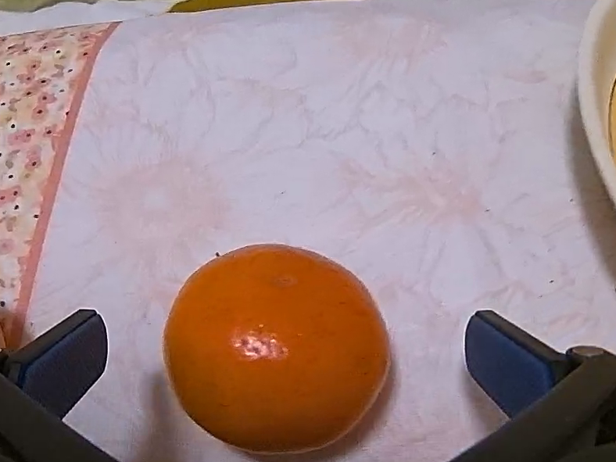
> Which direction on screen, down or up, brings the orange at pixel (277, 349) to the plate at pixel (598, 66)?
Up.
> Toward the plate at pixel (598, 66): must the orange at pixel (277, 349) shift left or right in the frame?
Right.
> If someone dragged the plate at pixel (598, 66) to the orange at pixel (277, 349), would that drag bring the object closer to the camera or farther from it?
Closer.
